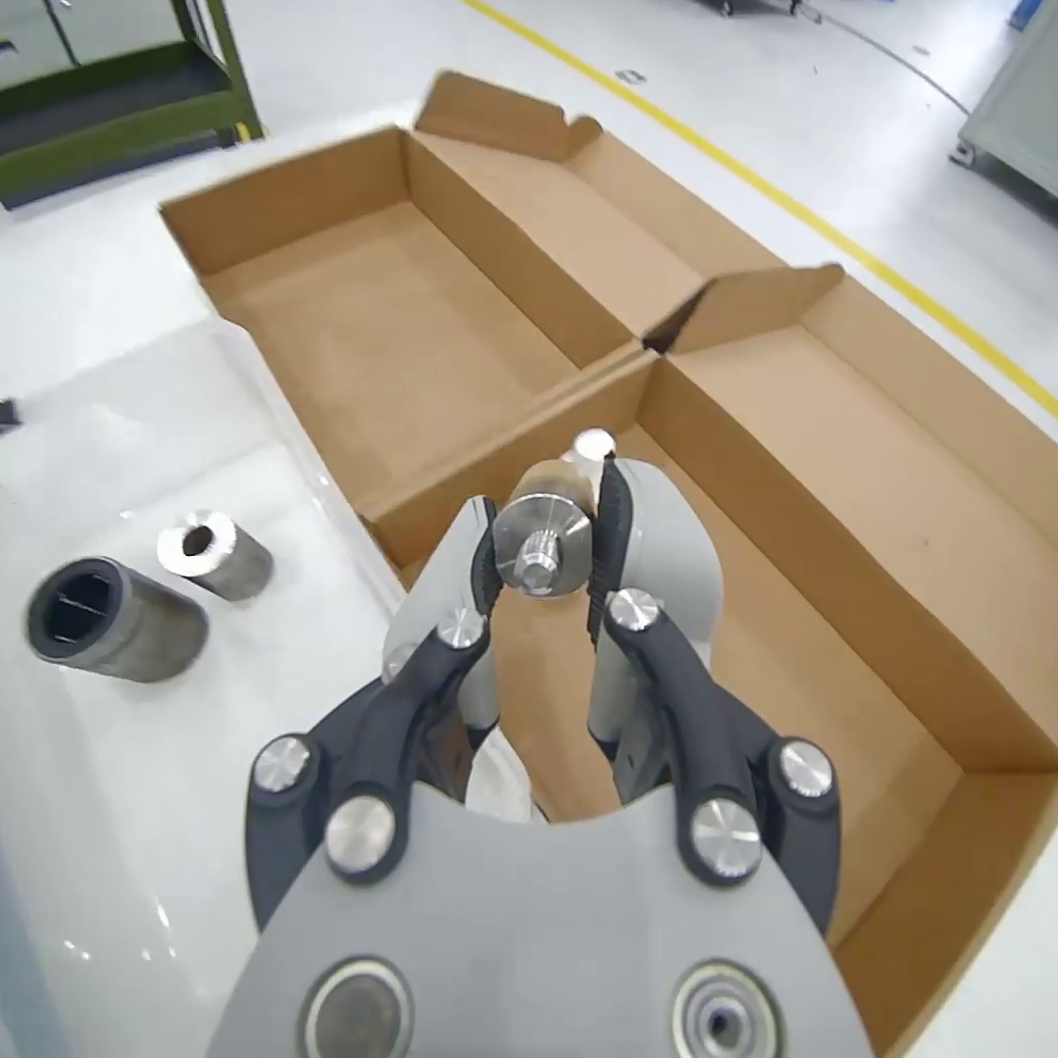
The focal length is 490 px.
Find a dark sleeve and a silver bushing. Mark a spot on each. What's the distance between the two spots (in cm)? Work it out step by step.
Dark sleeve: pixel (115, 635), depth ≈ 21.5 cm
Silver bushing: pixel (214, 560), depth ≈ 25.1 cm
Gap across the image ≈ 3.8 cm
Depth gap = 25.1 − 21.5 = 3.6 cm
Distance = √(gap across the image² + depth gap²) = √(3.8² + 3.6²) = 5.2 cm
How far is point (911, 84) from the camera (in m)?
2.337
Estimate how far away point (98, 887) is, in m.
0.219
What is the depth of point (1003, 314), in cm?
147.5
